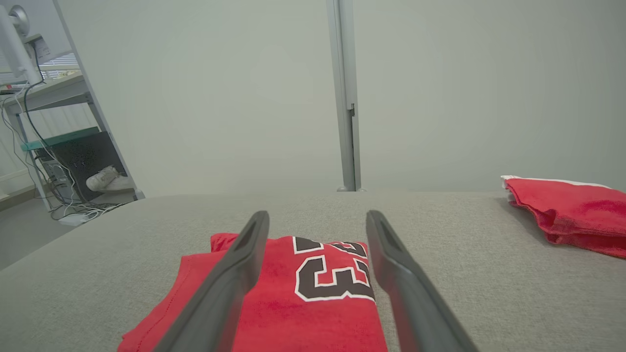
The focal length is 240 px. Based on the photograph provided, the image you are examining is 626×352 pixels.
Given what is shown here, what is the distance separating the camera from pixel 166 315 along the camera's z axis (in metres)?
0.222

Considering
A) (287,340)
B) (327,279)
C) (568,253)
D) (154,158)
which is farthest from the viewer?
(154,158)

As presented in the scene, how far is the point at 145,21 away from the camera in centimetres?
77.3

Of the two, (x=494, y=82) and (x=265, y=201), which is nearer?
(x=265, y=201)

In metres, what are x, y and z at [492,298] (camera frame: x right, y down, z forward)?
(0.164, 0.094, 0.213)

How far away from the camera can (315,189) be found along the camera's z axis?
2.790 ft

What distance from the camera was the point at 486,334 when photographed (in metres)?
0.185

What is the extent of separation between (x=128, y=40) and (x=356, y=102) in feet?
2.715

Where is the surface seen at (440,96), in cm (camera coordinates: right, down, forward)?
(32.5, -24.9, 59.9)

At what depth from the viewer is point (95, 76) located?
936mm

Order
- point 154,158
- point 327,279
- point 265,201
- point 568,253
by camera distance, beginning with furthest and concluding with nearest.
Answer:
point 154,158 > point 265,201 > point 568,253 > point 327,279

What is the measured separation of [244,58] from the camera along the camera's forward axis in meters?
0.730

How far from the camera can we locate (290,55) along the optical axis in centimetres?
68.7

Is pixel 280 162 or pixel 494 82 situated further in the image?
pixel 280 162

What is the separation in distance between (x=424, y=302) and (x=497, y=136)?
70.8 cm

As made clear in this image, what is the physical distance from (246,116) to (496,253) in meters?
0.766

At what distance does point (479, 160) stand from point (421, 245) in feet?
1.597

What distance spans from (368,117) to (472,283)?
1.782 feet

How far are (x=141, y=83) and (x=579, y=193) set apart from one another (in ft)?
3.981

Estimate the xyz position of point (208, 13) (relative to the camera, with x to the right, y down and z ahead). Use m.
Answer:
(-0.306, -0.541, 0.705)

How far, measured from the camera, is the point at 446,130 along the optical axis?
628 mm

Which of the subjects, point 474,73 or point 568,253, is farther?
point 474,73

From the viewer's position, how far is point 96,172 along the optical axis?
5.878ft
